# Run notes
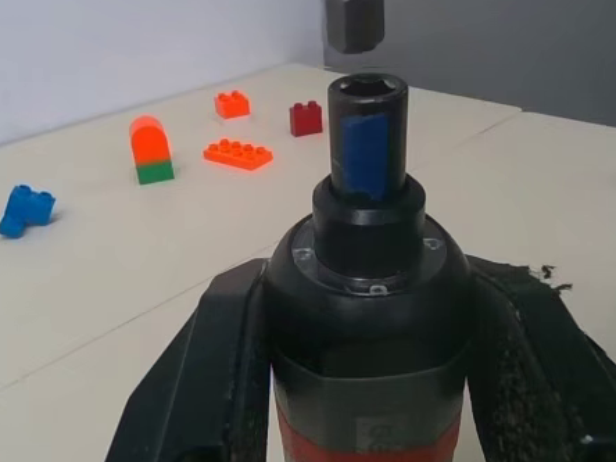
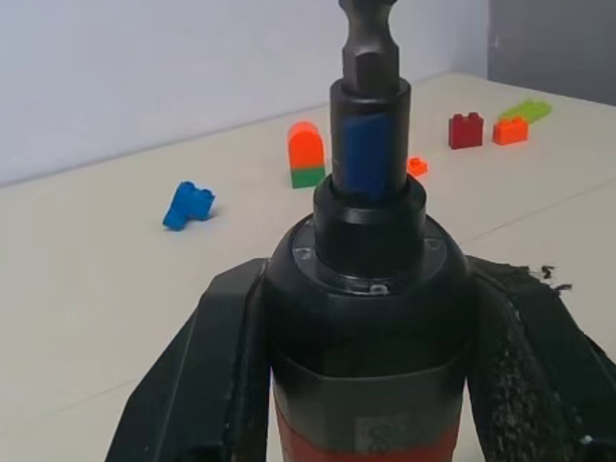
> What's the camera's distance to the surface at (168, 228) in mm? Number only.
451
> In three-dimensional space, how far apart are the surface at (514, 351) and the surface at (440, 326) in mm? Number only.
11
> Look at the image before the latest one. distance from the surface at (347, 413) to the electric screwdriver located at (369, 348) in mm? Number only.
12
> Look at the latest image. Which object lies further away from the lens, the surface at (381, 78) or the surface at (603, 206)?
surface at (603, 206)
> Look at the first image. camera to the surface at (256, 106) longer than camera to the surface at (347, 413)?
Yes.
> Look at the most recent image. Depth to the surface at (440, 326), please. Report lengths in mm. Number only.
78
